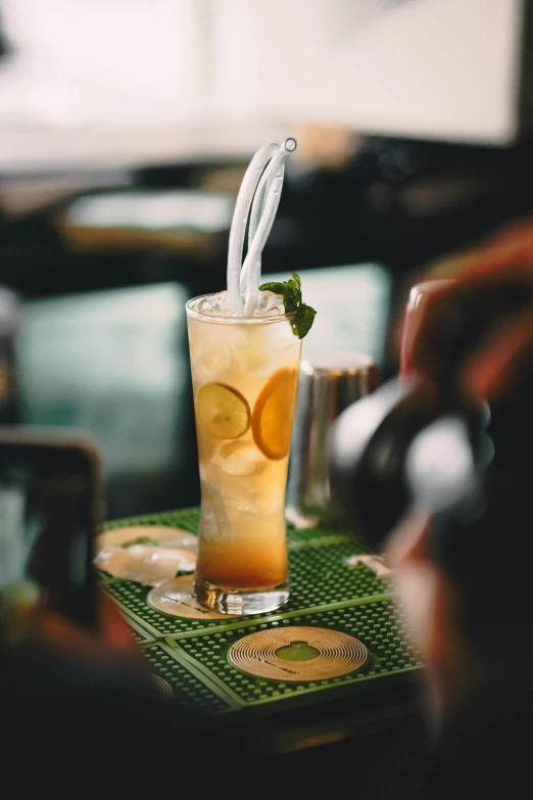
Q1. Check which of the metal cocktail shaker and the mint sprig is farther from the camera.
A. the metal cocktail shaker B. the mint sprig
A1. A. the metal cocktail shaker

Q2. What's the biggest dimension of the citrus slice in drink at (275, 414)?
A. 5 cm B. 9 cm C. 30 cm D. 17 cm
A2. A. 5 cm

